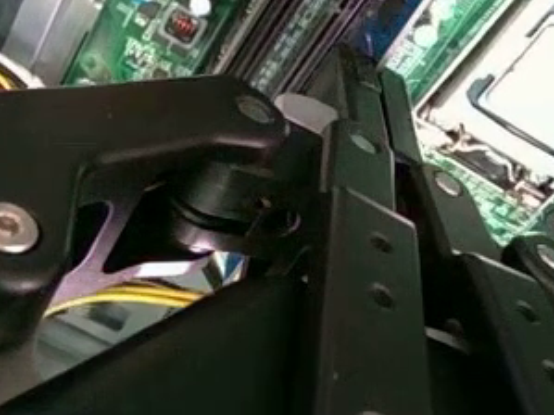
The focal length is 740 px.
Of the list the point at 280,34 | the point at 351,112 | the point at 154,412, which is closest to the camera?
the point at 154,412

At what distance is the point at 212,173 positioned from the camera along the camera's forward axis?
11.1cm

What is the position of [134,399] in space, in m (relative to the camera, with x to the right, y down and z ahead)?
(-0.013, 0.017, 0.069)

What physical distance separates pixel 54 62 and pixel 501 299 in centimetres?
17.2

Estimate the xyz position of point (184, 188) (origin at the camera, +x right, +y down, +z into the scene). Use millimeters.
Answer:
(-14, -3, 113)

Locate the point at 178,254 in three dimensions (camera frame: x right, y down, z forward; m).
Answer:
(-0.015, 0.007, 0.114)

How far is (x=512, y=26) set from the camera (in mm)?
189

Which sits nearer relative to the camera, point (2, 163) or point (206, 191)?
point (2, 163)

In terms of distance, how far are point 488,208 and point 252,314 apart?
0.534ft

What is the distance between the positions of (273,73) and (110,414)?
0.15 metres

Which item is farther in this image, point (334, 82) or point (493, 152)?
point (493, 152)

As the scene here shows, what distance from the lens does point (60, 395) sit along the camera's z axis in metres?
0.07

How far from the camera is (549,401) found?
0.08 m

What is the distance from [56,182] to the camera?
3.31 inches

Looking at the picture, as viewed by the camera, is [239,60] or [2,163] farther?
[239,60]

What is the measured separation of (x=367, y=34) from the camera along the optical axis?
0.19m

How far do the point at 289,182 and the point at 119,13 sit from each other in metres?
0.11

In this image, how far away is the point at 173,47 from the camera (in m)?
0.21

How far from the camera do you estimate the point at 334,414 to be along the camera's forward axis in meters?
0.07

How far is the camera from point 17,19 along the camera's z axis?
0.22 meters

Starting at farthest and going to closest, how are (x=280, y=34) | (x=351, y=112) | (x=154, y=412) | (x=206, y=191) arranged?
(x=280, y=34)
(x=351, y=112)
(x=206, y=191)
(x=154, y=412)
